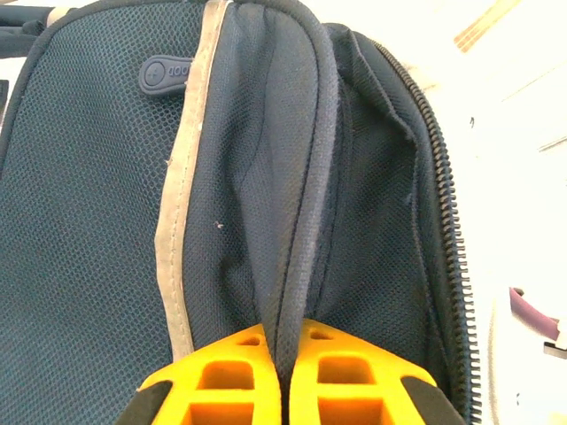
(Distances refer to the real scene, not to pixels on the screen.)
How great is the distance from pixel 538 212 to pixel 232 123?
52.9 centimetres

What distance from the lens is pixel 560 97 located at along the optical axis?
51.2 centimetres

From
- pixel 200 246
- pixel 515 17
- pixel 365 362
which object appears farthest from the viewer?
pixel 515 17

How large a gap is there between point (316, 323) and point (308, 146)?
4.4cm

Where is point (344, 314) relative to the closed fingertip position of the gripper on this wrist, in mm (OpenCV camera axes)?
(19, -2, 12)

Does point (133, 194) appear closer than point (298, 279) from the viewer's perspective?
No

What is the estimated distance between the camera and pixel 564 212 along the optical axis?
495 mm

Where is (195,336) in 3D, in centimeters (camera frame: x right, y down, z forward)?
(-2.6, 3.9, 10.6)

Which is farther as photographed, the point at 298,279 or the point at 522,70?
the point at 522,70

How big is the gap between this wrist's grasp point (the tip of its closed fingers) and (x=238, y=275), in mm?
24

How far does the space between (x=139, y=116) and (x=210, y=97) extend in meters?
0.031

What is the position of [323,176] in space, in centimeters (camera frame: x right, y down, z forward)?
(0.9, -0.7, 7.4)

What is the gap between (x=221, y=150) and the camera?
0.108 meters

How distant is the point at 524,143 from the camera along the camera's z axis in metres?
0.508

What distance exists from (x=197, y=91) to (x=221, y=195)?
0.033 m

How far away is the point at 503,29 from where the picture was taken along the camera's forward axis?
20.48 inches

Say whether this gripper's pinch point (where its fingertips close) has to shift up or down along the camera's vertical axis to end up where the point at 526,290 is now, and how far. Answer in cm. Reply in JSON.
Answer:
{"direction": "down", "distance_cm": 6.8}

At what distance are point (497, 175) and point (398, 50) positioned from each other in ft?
0.728

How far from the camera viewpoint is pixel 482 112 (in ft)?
1.633

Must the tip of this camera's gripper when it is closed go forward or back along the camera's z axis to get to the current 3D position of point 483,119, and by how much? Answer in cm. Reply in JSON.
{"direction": "forward", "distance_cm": 40.1}

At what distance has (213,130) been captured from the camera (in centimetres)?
10.7

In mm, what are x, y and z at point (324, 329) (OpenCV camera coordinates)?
(11, 28, 82)

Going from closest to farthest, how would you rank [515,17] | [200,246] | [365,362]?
[365,362], [200,246], [515,17]

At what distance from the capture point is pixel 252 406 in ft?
0.187

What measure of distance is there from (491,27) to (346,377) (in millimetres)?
641

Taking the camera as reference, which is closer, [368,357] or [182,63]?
[368,357]

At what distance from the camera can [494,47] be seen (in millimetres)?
542
